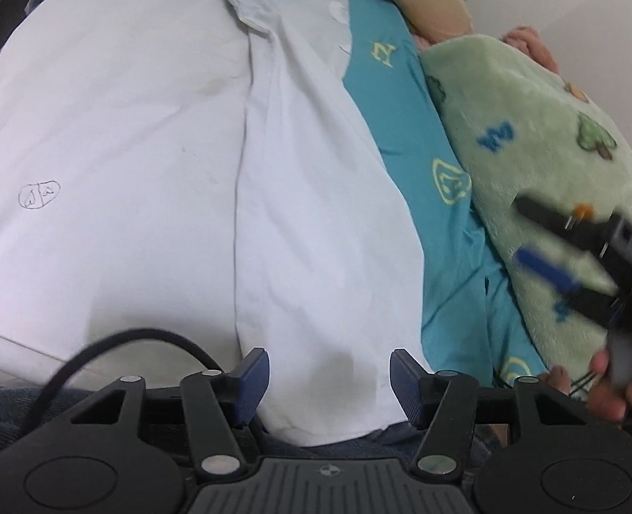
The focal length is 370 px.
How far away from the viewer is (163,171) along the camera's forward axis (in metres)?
0.222

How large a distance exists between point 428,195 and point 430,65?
221 millimetres

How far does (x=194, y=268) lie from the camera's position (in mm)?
210

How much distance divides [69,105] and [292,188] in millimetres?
181

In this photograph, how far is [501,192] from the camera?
41.2cm

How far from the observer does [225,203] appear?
0.238 m

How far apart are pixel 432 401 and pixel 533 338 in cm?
39.6

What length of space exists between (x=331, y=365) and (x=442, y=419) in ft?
0.504

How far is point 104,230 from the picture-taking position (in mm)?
190

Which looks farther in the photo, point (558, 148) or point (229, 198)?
point (558, 148)

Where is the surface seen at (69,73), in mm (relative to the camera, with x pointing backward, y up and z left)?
(-207, 140, 190)

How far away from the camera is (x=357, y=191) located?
300 millimetres

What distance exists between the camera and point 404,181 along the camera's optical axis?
37.0cm

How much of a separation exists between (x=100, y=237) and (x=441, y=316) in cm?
28.3

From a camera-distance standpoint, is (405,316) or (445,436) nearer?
(445,436)

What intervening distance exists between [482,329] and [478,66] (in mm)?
335

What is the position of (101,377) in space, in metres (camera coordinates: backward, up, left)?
(-0.157, -0.060, 0.110)

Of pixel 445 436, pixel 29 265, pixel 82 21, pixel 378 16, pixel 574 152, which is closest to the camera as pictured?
pixel 445 436

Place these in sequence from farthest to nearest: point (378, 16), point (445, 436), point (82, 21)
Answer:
1. point (378, 16)
2. point (82, 21)
3. point (445, 436)

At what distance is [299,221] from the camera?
258 mm

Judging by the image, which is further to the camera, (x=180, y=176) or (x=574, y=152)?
(x=574, y=152)

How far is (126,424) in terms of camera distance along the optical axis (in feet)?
0.228

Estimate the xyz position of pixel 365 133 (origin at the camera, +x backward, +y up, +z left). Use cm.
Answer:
(-33.9, 12.0, -4.7)
